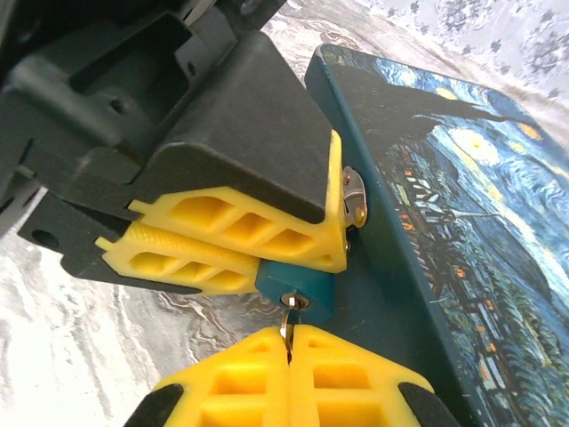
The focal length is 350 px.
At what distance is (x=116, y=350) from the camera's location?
0.143 m

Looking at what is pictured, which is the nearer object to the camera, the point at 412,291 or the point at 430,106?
the point at 412,291

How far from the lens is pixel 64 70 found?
0.047m

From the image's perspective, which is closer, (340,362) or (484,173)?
(340,362)

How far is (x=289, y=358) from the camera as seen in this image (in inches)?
2.92

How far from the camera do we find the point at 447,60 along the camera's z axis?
0.404 meters

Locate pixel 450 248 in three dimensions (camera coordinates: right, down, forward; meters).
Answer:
(0.051, 0.011, 0.107)

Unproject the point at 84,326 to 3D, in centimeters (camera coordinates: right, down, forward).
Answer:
(-8.6, 4.8, 14.6)

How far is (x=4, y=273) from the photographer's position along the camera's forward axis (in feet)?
0.502

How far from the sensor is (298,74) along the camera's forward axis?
31.4cm

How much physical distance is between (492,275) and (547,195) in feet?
0.217

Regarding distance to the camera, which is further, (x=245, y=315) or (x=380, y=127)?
(x=245, y=315)

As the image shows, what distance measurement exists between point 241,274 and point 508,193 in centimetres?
11.2

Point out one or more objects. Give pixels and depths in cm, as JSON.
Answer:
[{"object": "small blue padlock", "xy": [300, 281], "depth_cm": 9.3}, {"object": "thin metal key", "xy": [285, 325], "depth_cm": 9.1}, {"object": "starry-night box", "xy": [462, 222], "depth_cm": 11.6}]

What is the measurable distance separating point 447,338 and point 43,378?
0.145m

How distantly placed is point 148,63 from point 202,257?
4.4cm

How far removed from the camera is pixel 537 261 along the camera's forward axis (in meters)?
0.118

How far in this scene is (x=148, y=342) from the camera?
0.147m
